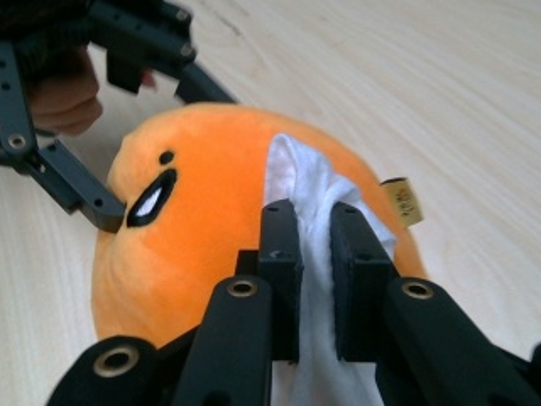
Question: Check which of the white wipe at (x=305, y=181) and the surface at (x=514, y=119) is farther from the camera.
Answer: The surface at (x=514, y=119).

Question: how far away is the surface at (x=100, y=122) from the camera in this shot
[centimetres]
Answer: 28.9 centimetres.

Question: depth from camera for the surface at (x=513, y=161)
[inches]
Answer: 9.4 inches.

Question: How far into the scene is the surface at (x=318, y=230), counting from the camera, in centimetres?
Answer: 9.4 centimetres.

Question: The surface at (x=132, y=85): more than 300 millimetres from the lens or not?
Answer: No.

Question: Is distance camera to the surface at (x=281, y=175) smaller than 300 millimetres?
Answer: Yes.

